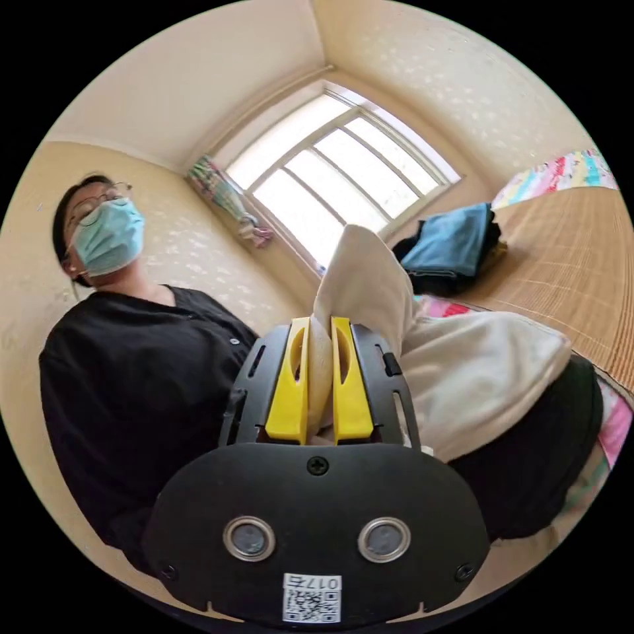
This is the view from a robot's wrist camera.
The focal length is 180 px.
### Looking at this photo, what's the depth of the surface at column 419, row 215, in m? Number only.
1.45

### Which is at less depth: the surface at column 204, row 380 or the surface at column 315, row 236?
surface at column 204, row 380

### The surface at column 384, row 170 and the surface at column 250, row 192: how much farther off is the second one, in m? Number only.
0.31

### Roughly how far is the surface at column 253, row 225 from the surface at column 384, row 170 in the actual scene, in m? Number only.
1.60

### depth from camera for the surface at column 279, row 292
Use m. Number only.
1.78

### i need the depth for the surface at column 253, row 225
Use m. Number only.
1.69

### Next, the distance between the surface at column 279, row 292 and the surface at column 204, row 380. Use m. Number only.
1.62

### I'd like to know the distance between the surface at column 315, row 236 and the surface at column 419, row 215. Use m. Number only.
1.12

